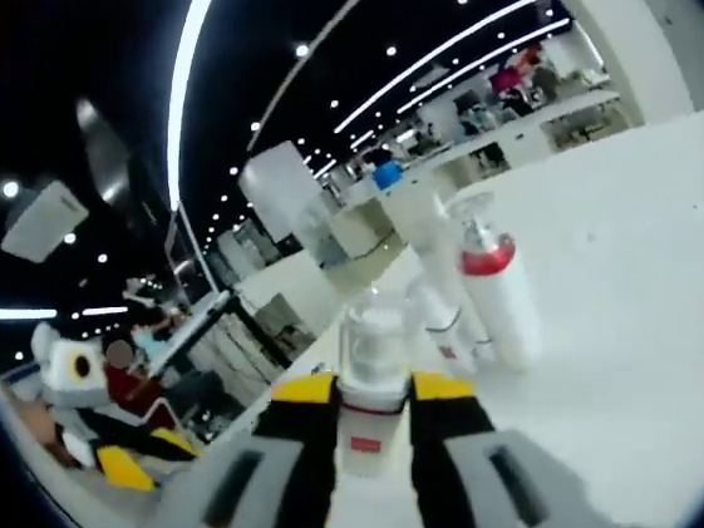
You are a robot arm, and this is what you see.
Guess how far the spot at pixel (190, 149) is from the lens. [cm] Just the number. 306
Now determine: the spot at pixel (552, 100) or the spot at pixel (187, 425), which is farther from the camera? spot at pixel (552, 100)
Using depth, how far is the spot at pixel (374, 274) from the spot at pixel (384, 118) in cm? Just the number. 386
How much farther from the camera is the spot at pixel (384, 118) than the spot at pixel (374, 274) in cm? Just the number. 203
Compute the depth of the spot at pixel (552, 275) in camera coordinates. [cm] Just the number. 27
